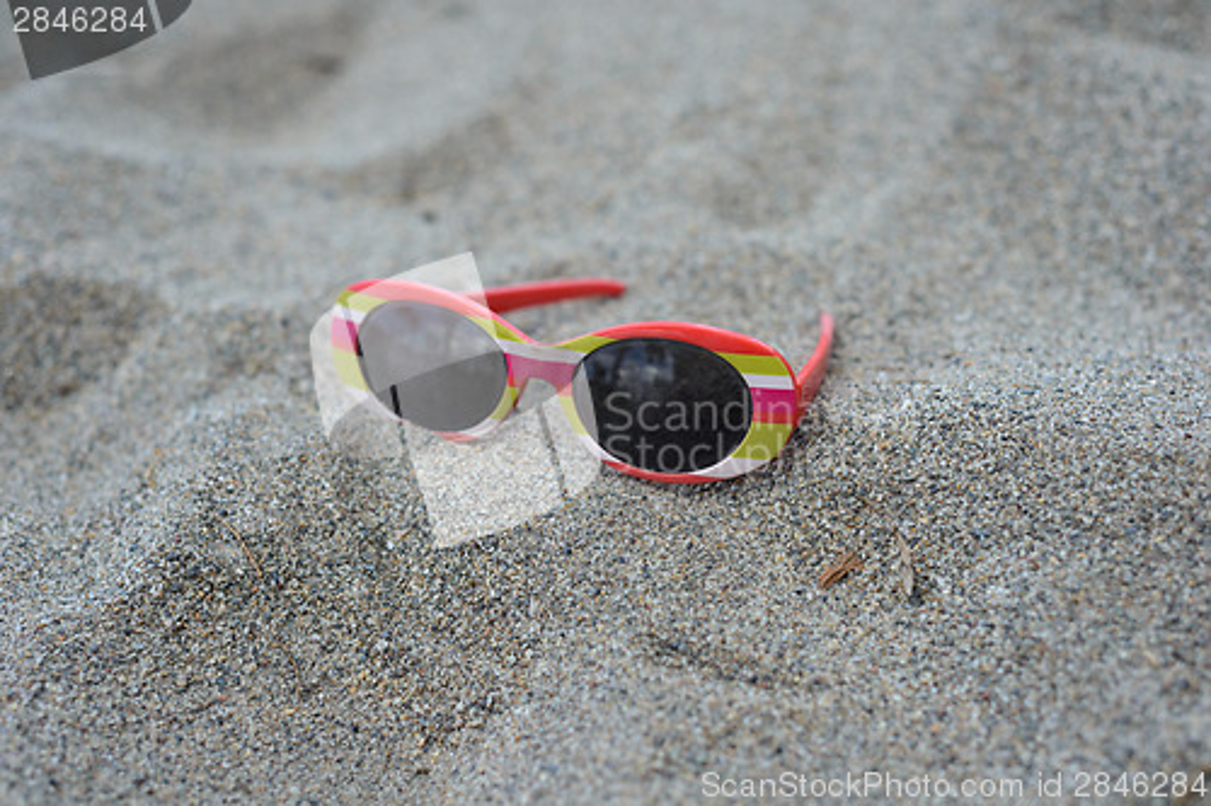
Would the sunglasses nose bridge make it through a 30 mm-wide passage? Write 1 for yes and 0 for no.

1

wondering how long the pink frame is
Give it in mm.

About 119 mm, I think.

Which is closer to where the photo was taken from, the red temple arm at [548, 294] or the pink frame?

The pink frame, I think.

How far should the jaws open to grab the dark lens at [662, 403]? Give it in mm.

Close to 45 mm.

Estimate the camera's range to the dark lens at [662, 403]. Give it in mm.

Close to 272 mm.

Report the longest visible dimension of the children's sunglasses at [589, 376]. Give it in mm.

Around 121 mm long.

